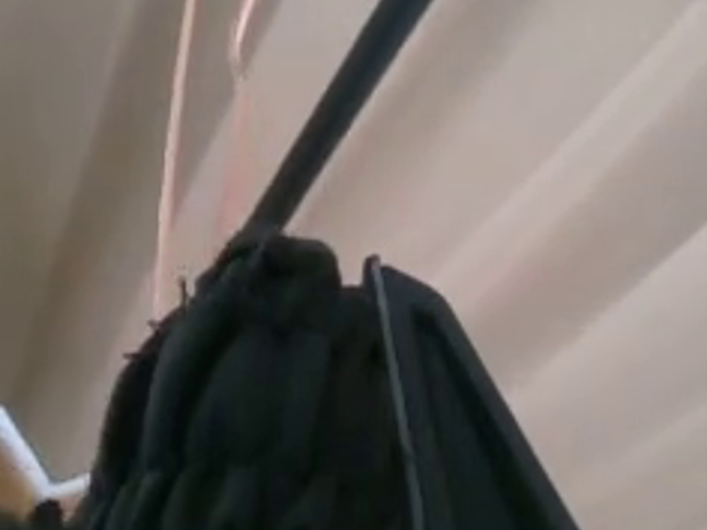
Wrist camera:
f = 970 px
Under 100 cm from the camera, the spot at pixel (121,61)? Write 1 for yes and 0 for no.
1
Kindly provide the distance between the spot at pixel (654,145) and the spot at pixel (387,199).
about 22 cm
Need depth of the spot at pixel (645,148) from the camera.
about 79 cm
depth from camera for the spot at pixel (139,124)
about 84 cm
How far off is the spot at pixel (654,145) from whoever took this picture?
about 78 cm
